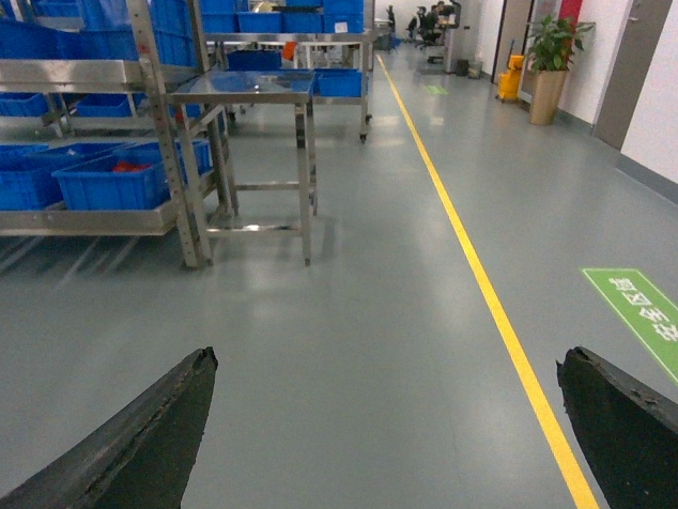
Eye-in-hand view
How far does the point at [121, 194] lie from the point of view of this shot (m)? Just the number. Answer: 1.70
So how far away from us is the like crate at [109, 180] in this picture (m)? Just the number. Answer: 1.67
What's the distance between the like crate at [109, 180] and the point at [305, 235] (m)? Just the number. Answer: 0.81
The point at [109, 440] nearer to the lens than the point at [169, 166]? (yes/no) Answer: yes
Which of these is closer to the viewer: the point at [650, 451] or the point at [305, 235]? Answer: point at [650, 451]
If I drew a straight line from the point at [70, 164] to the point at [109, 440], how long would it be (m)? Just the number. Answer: 2.42
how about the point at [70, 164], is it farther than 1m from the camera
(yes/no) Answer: yes
